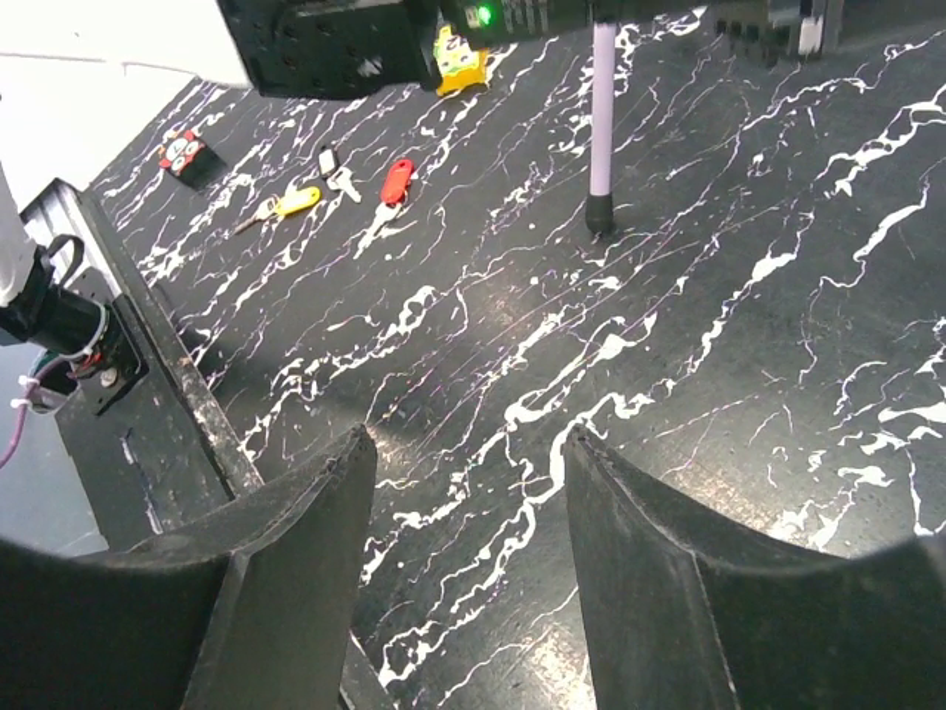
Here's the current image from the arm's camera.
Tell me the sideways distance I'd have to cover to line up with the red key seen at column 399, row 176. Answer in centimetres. left: 6.6 centimetres
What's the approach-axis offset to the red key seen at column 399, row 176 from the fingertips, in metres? roughly 0.380 metres
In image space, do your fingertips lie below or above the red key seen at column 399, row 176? below
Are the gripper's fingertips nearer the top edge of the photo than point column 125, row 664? yes
